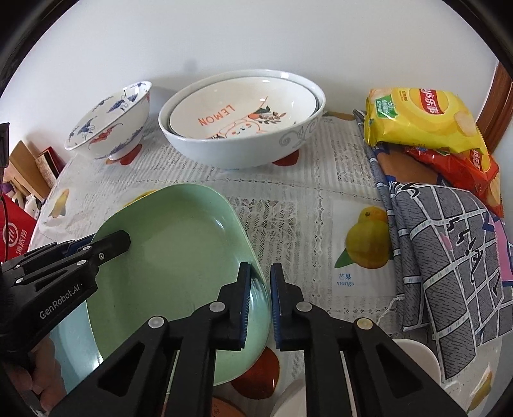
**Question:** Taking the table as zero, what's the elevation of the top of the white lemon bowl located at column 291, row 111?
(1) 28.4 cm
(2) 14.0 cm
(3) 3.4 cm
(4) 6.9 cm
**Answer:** 4

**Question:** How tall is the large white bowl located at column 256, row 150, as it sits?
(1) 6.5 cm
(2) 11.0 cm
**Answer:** 1

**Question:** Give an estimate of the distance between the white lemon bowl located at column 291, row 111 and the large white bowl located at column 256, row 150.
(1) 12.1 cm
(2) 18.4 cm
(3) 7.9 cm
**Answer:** 1

